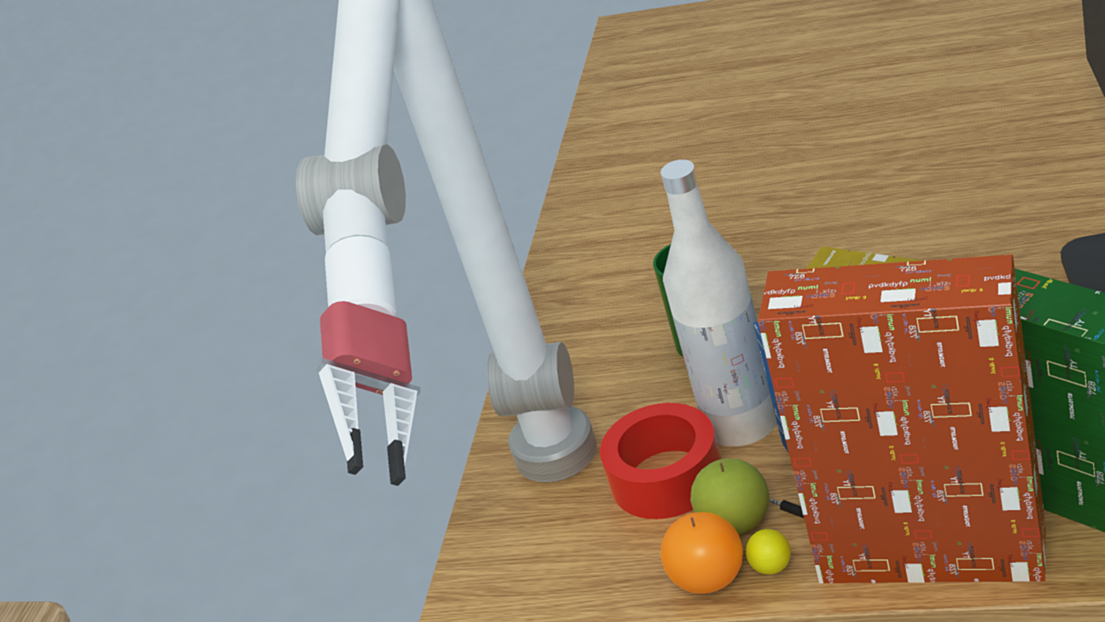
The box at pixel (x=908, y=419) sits 4.5 feet from the camera.
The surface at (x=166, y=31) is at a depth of 16.8 feet.
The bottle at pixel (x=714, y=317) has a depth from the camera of 5.2 feet.
